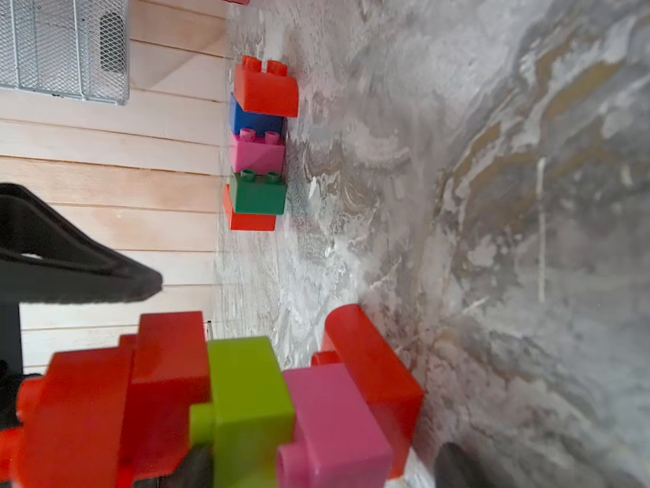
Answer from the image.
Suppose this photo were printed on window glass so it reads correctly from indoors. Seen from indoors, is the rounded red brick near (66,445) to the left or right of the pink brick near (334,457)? left
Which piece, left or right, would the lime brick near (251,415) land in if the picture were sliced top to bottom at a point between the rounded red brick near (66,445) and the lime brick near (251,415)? right
